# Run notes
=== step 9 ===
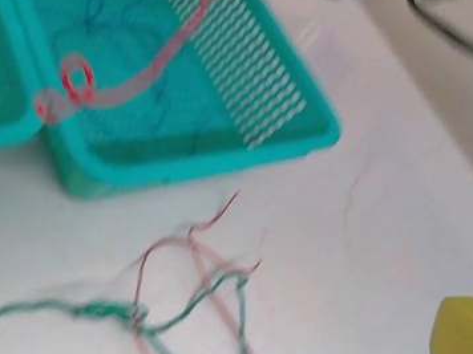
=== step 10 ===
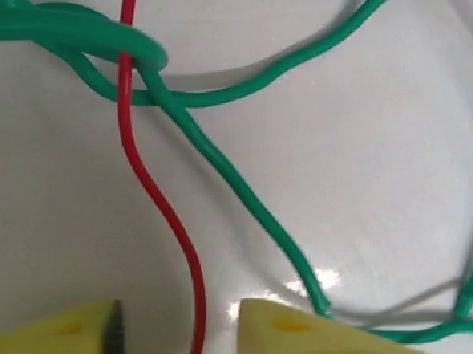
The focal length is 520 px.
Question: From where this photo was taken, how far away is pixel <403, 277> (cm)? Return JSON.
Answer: {"estimate_cm": 12.8}

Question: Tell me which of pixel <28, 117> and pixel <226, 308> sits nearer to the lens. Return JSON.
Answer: {"estimate": "pixel <28, 117>"}

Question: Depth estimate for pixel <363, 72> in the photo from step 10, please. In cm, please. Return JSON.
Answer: {"estimate_cm": 11.7}

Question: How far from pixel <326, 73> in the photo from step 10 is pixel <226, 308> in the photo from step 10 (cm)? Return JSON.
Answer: {"estimate_cm": 5.3}

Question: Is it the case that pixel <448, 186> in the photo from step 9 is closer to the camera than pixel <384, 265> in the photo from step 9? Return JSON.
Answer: {"estimate": false}

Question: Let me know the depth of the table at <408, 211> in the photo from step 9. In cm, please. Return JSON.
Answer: {"estimate_cm": 64.5}

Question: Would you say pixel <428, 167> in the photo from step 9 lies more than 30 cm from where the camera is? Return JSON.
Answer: {"estimate": true}

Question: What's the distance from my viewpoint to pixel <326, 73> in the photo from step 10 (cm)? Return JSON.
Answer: {"estimate_cm": 11.3}

